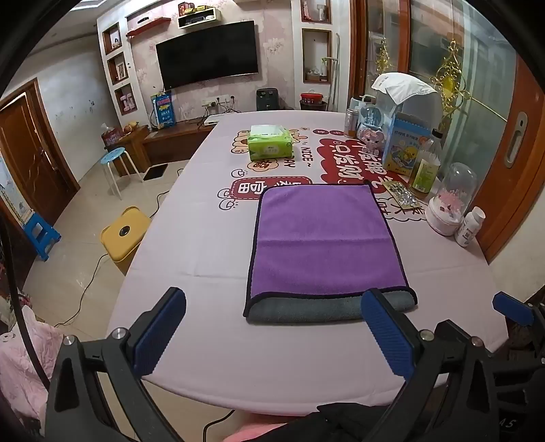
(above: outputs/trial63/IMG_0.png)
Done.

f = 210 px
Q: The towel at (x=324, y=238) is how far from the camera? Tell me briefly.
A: That's 40.9 cm.
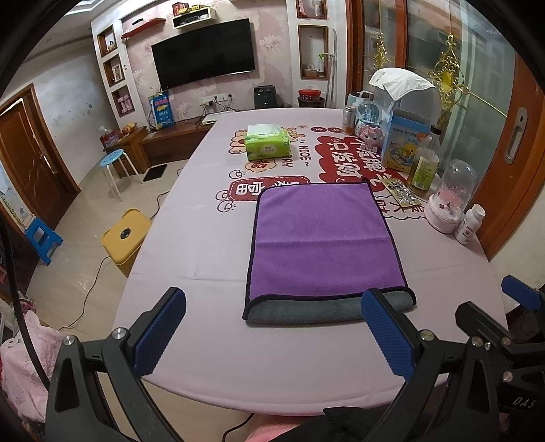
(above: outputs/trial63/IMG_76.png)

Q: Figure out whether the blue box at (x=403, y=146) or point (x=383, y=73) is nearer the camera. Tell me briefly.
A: the blue box at (x=403, y=146)
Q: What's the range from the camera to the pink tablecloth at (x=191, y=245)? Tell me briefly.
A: I'd estimate 43.1 cm.
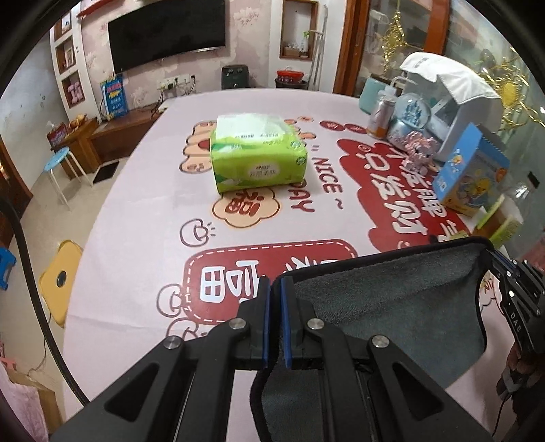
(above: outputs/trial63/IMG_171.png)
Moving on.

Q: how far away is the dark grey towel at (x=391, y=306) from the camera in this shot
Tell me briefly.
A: Roughly 14.6 cm from the viewpoint.
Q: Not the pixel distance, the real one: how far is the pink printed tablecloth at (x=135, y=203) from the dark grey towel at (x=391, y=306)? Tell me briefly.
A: Best guess: 36.6 cm.
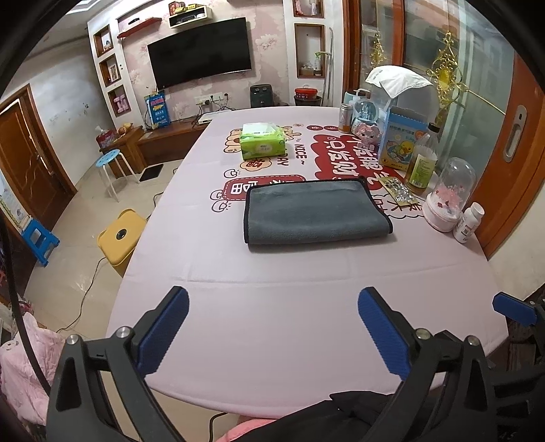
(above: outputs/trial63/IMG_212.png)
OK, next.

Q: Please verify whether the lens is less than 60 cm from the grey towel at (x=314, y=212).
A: Yes.
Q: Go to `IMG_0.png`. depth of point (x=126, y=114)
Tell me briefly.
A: I'd say 192.5 cm.
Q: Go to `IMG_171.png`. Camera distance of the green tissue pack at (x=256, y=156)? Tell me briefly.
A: The green tissue pack at (x=256, y=156) sits about 26.5 cm away.
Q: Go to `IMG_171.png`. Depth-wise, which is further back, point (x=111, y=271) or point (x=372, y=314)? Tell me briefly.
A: Point (x=111, y=271), I'd say.
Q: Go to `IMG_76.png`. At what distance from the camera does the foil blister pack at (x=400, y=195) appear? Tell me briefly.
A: The camera is 47.2 cm from the foil blister pack at (x=400, y=195).
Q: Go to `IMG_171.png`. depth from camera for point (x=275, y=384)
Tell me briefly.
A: 11.8 cm or so.
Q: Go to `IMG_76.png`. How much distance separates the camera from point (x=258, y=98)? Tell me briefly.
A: Maybe 178.2 cm.
